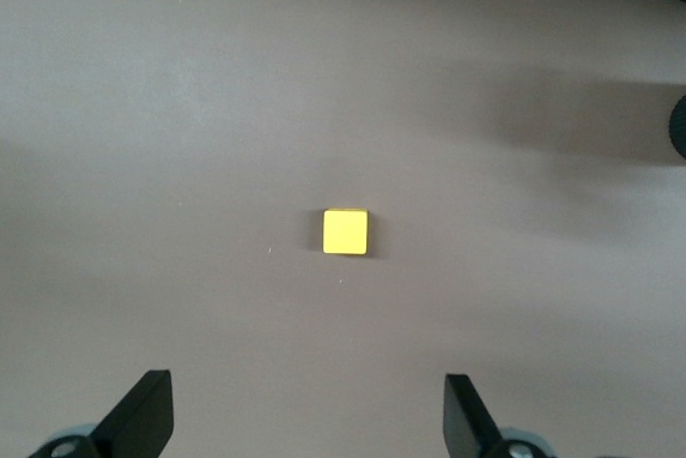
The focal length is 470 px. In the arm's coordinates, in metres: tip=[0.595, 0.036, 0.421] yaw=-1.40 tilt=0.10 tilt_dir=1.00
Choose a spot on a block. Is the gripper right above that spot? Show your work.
Block: pixel (345, 233)
Where the gripper would land: (354, 252)
Offset right in the picture ≈ -0.010 m
Offset up in the picture ≈ 0.022 m
Picture right, in the arm's axes = (cos(yaw), sin(yaw)) = (cos(-1.40), sin(-1.40)) = (0.170, -0.985)
Picture up, in the arm's axes = (-sin(yaw), cos(yaw)) = (0.985, 0.170)
Move = offset right × picture right + offset up × picture up = -0.010 × (0.170, -0.985) + 0.022 × (0.985, 0.170) = (0.020, 0.014) m
Goal = tip + move = (0.595, 0.036) + (0.020, 0.014) = (0.615, 0.050) m
Length of the move = √(0.020² + 0.014²) = 0.024 m
Lined up (within 0.02 m)? 0.024 ≥ 0.02, so no
